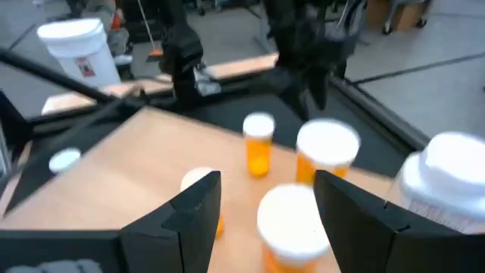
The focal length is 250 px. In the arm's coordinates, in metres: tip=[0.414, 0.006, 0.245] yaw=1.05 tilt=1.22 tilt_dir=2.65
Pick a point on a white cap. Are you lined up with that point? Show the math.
White cap: pixel (327, 139)
Going straight down, the gripper lands at: (267, 228)
Offset right in the picture ≈ 0.051 m
Offset up in the picture ≈ 0.071 m
Picture right, in the arm's axes = (cos(yaw), sin(yaw)) = (cos(1.05), sin(1.05)) = (0.498, 0.867)
Picture up, in the arm's axes = (-sin(yaw), cos(yaw)) = (-0.867, 0.498)
Move = offset right · picture right + offset up · picture up = 0.051 · (0.498, 0.867) + 0.071 · (-0.867, 0.498) = (-0.036, 0.080) m
New position = tip + move = (0.414, 0.006) + (-0.036, 0.080) = (0.378, 0.086) m
Length of the move = √((-0.036)² + 0.080²) = 0.088 m
Lined up (within 0.02 m)? 0.088 ≥ 0.02, so no
